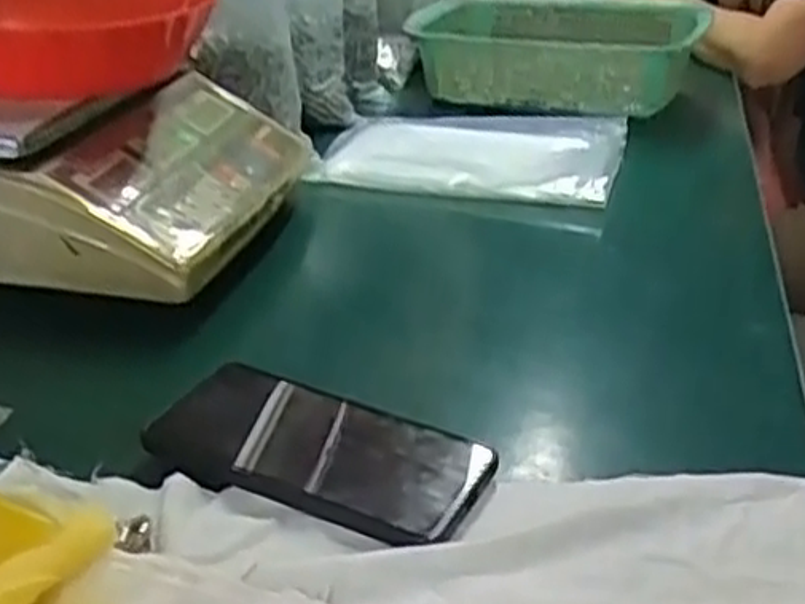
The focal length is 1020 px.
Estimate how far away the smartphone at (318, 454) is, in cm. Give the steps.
Edge pixels: (164, 411), (470, 510)
Actual size parallel to the image plane ~ 15.6 cm
Apparent size = sqrt((470 - 164)**2 + (510 - 411)**2) = 322 px
Depth = focal length * actual size / apparent size = 1020 * 15.6 / 322 = 49.4 cm
